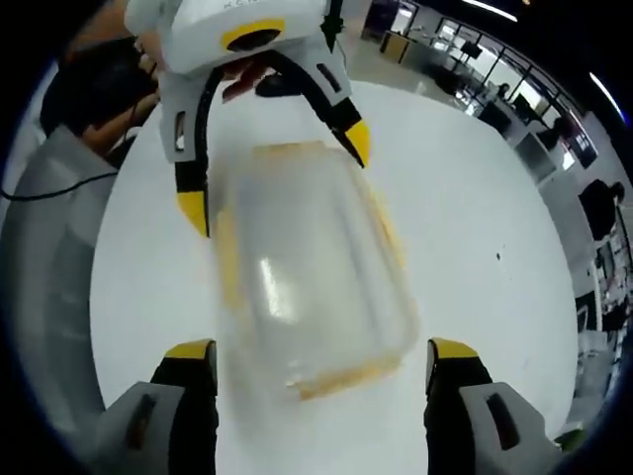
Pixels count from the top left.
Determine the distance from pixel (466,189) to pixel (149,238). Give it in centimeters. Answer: 47.6
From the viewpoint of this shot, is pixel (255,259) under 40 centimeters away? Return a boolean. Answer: true
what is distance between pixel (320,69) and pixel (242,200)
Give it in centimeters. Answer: 15.5
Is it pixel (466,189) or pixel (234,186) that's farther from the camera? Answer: pixel (466,189)
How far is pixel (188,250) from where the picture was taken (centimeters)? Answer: 18.2
